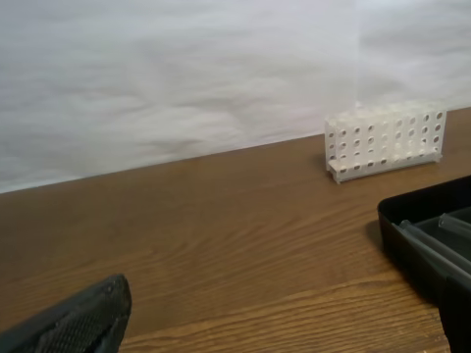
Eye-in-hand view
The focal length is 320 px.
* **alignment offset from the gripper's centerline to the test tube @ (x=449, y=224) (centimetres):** right by 18.1, down by 14.2
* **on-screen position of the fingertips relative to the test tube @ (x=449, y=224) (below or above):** below
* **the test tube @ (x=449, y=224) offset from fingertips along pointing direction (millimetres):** 251
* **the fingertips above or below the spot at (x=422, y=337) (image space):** above
